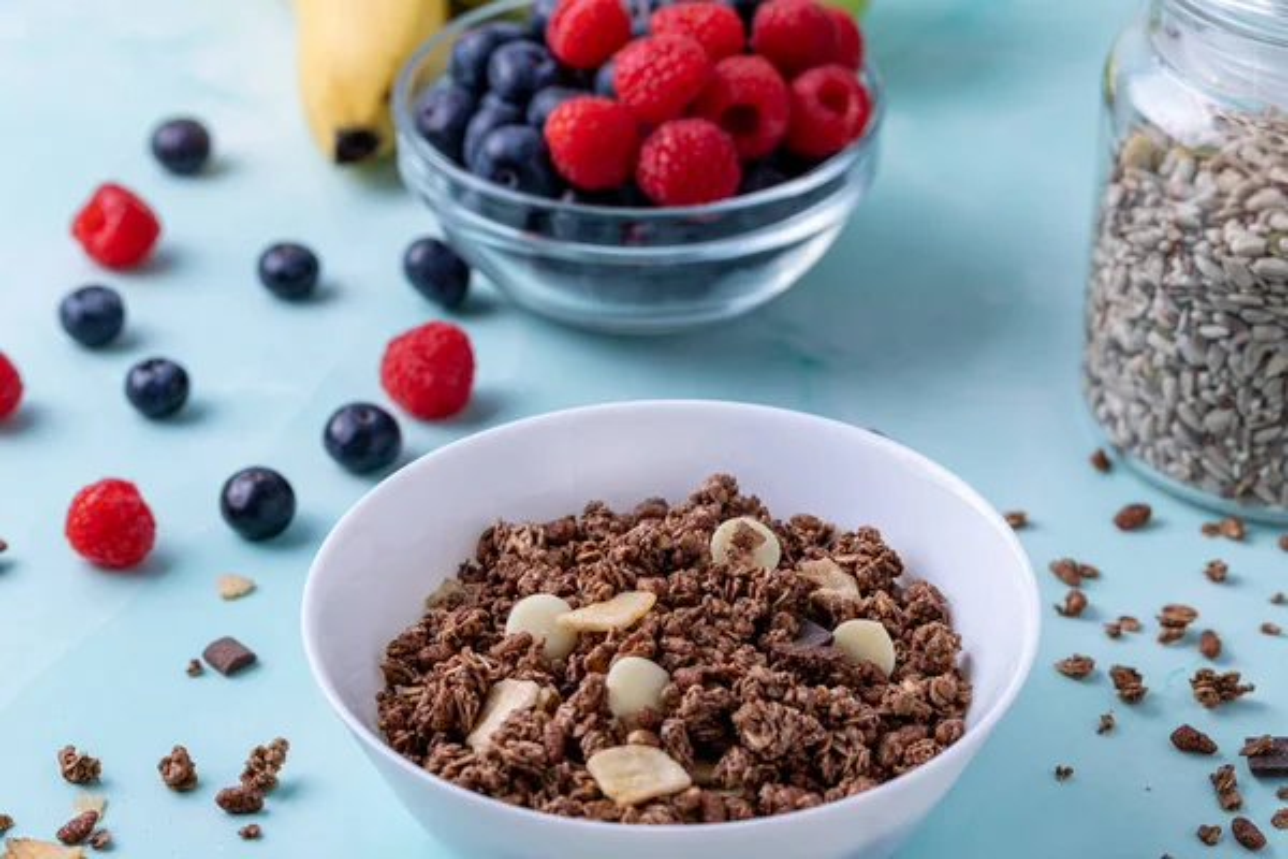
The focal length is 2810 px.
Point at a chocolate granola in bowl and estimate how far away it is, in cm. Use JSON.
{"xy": [675, 664], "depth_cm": 49.9}
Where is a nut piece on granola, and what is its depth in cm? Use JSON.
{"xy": [636, 774], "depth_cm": 47.8}
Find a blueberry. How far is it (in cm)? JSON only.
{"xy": [516, 162], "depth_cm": 64.7}
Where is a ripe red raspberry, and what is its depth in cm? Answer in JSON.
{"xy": [748, 104], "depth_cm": 64.7}
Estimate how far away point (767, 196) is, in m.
0.640
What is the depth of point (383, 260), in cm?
71.3
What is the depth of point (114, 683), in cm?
56.4
